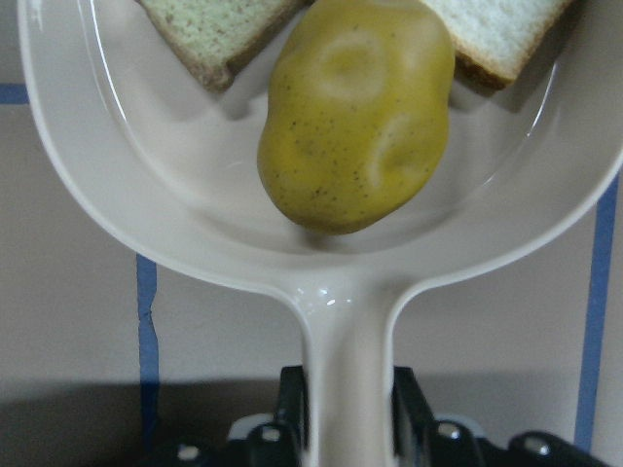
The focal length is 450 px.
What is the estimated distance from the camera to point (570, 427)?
0.820ft

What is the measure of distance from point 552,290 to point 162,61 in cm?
22.9

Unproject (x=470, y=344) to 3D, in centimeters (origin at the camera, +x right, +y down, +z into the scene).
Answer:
(8.5, 6.0, 24.5)

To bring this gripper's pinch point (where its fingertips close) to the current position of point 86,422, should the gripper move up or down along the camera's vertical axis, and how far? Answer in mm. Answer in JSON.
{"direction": "down", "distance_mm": 46}

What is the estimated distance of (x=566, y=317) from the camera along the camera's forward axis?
0.798 ft

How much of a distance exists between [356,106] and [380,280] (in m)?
0.063

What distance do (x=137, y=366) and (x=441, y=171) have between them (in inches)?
7.43

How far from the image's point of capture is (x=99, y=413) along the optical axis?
0.246 meters

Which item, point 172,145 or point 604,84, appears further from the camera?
point 172,145

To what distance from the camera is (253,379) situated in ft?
0.803

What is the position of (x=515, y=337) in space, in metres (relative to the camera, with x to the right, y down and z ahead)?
(0.109, 0.056, 0.244)

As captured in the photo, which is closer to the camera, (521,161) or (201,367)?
(521,161)

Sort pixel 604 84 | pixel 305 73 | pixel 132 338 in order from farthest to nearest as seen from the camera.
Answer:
pixel 132 338 → pixel 604 84 → pixel 305 73

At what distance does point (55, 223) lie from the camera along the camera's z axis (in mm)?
235

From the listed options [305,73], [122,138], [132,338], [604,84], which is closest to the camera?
[305,73]

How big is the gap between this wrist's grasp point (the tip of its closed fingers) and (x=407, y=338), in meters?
0.092

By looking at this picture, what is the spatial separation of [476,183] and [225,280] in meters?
0.133

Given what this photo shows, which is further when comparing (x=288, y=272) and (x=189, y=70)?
(x=189, y=70)

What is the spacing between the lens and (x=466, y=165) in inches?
8.72

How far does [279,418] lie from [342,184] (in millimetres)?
79

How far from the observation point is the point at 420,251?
19.4cm

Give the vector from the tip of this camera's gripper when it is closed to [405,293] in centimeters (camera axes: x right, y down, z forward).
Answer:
(2.1, -3.6, 0.1)

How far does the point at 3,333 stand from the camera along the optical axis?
0.791 feet

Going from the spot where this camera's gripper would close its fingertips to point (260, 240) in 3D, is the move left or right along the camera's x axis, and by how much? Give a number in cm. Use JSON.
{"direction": "left", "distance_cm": 3.7}

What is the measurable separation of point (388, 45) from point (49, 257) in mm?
200

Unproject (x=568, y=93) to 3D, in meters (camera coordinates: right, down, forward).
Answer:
(0.115, -0.063, 0.203)

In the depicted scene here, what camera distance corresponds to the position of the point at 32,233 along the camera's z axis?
0.235 meters
